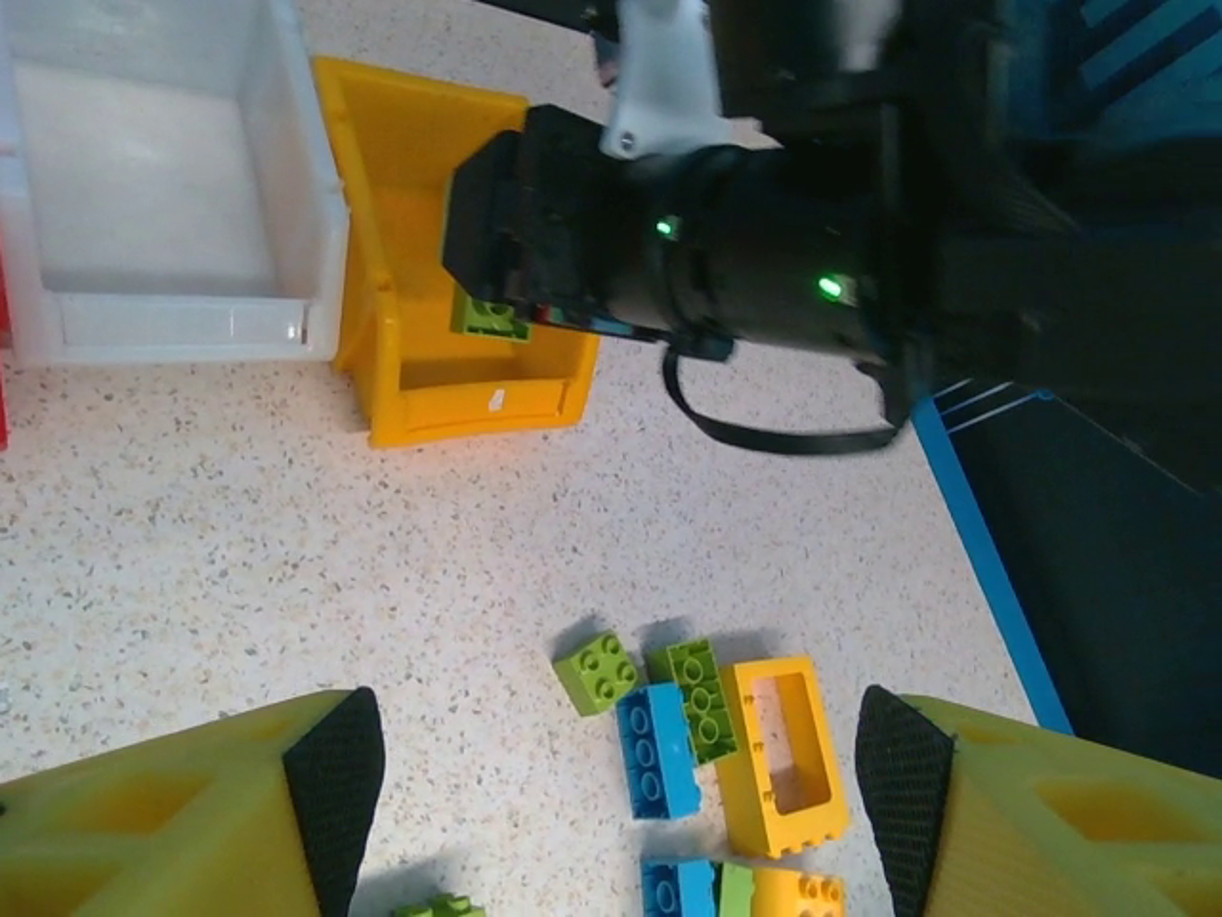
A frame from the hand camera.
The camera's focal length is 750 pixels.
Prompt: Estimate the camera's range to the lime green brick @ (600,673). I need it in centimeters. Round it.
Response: 38 cm

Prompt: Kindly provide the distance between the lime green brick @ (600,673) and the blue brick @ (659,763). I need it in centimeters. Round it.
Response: 5 cm

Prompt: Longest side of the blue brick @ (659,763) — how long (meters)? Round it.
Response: 0.06 m

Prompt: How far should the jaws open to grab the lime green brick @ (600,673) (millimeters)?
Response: 35 mm

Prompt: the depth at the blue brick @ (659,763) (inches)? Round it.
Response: 14 in

